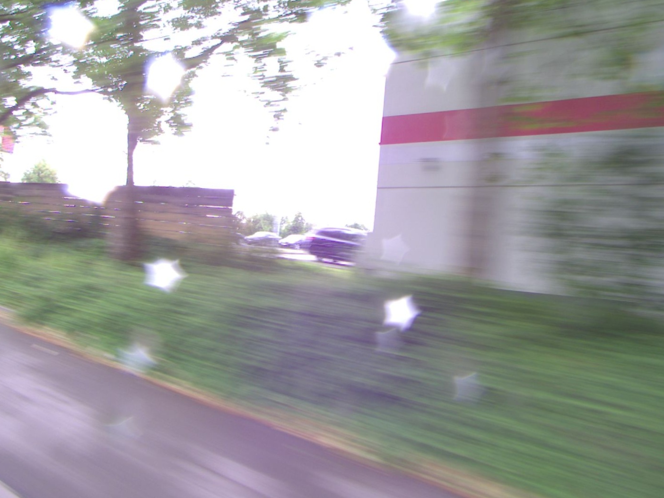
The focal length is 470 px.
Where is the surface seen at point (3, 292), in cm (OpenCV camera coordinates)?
(-521, 65, 712)

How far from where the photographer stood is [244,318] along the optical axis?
492 centimetres

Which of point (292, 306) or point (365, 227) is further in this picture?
point (365, 227)

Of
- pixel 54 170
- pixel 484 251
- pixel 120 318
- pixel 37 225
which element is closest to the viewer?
pixel 120 318

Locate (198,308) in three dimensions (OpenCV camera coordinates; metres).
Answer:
(-1.63, 0.70, 5.58)

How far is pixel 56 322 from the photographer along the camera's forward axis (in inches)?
230

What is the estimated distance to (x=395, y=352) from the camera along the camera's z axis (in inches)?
161

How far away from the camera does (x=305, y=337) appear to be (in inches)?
174

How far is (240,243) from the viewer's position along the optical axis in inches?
293

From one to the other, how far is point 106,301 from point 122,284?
620 millimetres

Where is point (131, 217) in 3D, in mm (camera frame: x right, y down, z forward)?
(-4081, -603, 9309)

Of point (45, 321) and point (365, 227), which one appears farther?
point (365, 227)

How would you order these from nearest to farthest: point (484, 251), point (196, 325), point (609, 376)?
point (609, 376), point (196, 325), point (484, 251)

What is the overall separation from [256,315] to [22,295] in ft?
13.7

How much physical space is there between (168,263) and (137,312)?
552 centimetres

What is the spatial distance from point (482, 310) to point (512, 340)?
3.14ft

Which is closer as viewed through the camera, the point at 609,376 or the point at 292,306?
the point at 609,376

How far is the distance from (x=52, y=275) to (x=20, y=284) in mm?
556

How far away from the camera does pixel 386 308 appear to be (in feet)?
14.2

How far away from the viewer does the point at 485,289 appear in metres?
5.91

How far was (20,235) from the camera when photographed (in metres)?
12.6

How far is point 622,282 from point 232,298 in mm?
4199

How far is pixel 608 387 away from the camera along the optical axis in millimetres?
3698
